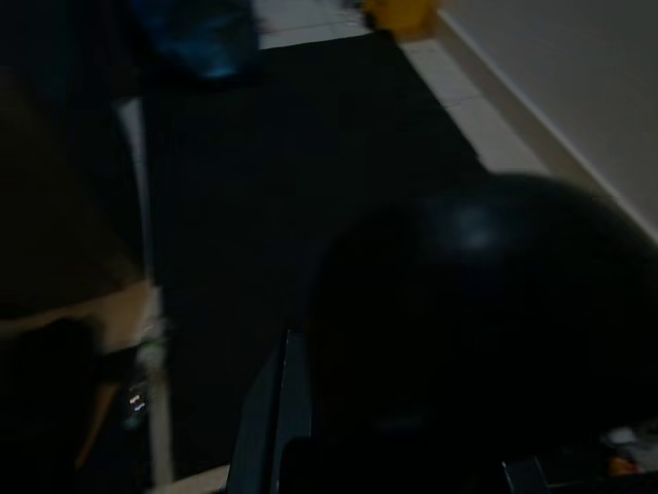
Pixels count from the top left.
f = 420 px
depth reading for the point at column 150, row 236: 83.4 cm.
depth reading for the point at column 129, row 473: 61.0 cm.
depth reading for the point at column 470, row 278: 8.4 cm.
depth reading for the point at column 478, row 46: 120.7 cm.
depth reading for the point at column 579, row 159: 93.3 cm.
